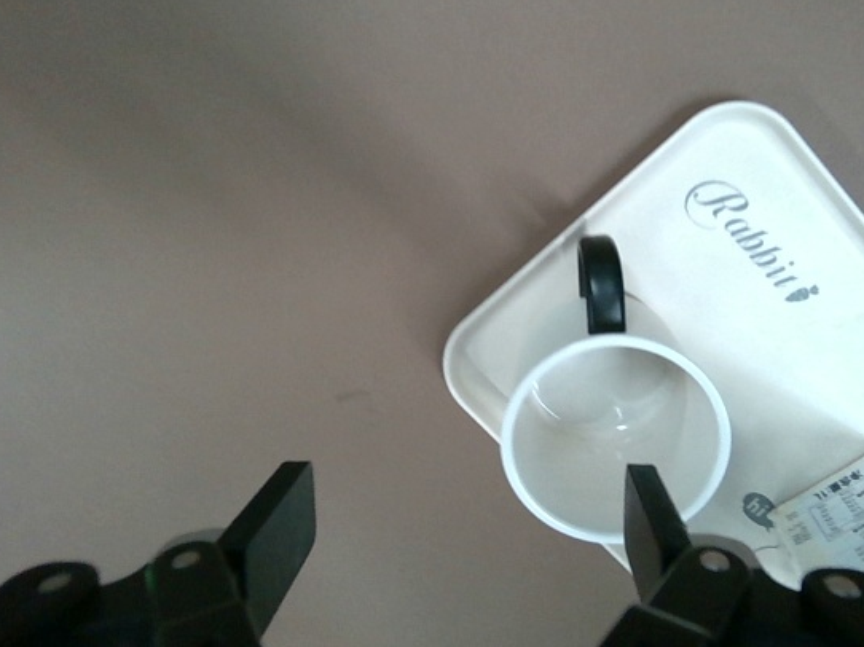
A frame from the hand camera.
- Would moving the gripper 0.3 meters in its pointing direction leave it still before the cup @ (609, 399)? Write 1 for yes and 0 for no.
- 0
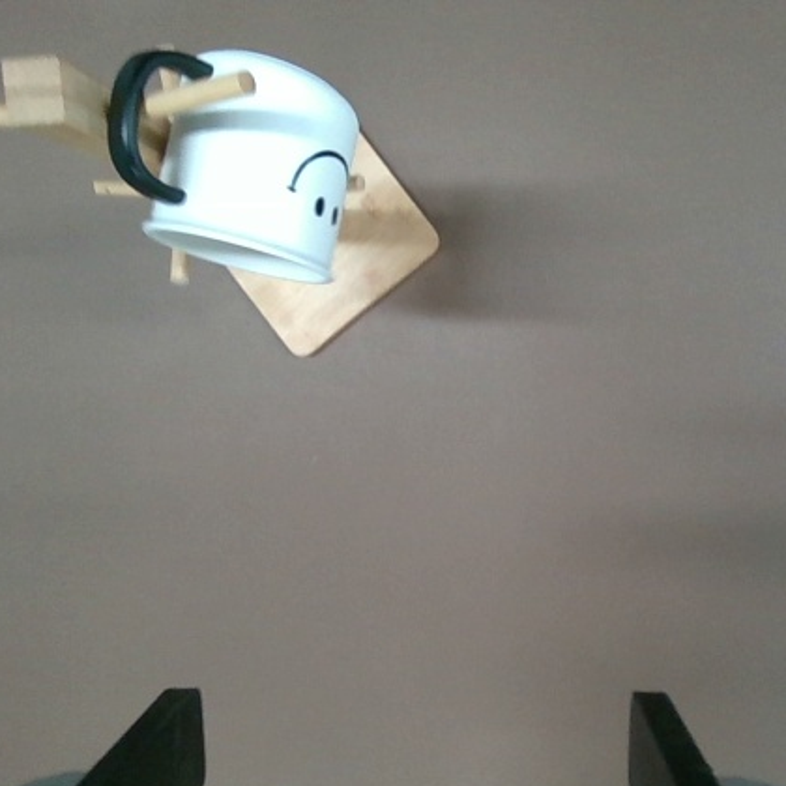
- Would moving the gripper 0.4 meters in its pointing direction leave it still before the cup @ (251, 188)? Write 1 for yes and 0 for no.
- 0
